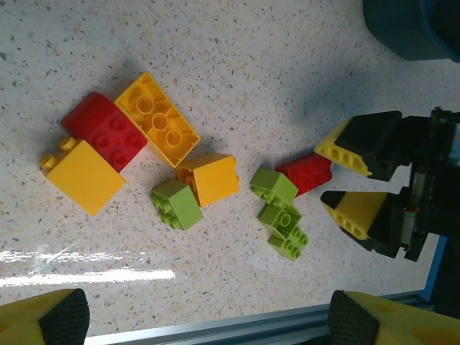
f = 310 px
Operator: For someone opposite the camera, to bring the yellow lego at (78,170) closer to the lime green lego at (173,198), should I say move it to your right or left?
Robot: left
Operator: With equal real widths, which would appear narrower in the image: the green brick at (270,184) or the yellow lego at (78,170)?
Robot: the green brick
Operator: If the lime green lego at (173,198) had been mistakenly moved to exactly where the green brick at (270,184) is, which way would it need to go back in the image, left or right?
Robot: left
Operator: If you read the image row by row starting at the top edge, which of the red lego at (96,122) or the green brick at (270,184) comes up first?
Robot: the red lego
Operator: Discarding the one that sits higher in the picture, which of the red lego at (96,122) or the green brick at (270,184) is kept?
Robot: the green brick
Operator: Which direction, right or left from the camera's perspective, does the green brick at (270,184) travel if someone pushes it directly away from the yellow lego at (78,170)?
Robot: right
